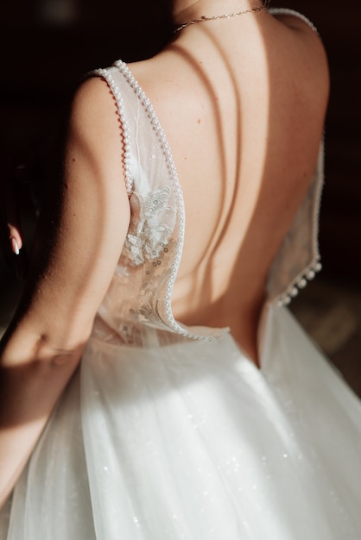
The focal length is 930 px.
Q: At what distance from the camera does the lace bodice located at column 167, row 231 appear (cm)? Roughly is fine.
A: About 112 centimeters
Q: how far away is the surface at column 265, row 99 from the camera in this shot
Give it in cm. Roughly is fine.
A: About 114 centimeters
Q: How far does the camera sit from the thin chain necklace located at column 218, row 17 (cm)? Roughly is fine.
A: About 111 centimeters
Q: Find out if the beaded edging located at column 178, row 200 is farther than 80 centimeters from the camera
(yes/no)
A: Yes
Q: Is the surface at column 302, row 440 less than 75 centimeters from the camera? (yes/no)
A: No
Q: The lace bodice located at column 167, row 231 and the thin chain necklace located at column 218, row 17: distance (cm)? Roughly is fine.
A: About 26 centimeters
